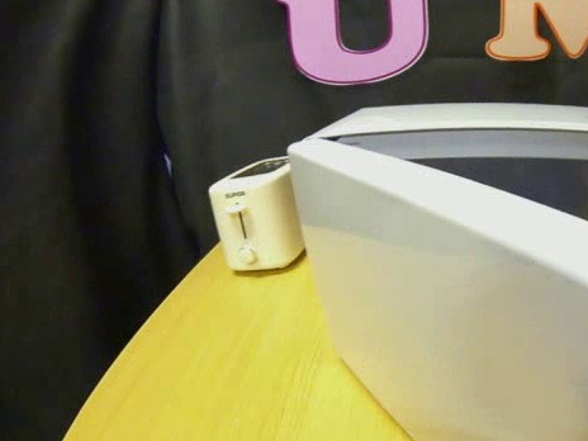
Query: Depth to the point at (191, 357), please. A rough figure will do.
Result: Roughly 46 centimeters from the viewpoint.
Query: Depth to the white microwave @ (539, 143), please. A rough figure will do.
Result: Roughly 28 centimeters from the viewpoint.
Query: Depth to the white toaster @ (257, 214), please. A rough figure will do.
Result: Roughly 60 centimeters from the viewpoint.
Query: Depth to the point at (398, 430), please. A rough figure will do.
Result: Roughly 28 centimeters from the viewpoint.
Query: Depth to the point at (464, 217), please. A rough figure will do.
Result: Roughly 14 centimeters from the viewpoint.
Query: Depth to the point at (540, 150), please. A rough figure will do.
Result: Roughly 28 centimeters from the viewpoint.
